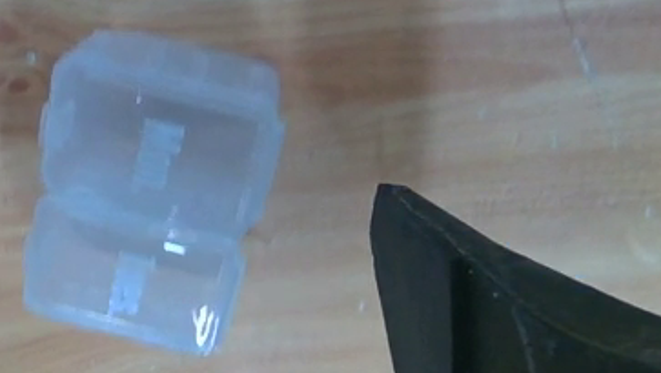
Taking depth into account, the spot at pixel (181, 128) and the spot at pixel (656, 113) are 8.9 centimeters apart.
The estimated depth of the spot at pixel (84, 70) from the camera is 12.5 centimeters.
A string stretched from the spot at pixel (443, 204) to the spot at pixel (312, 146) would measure 2.9 centimeters.
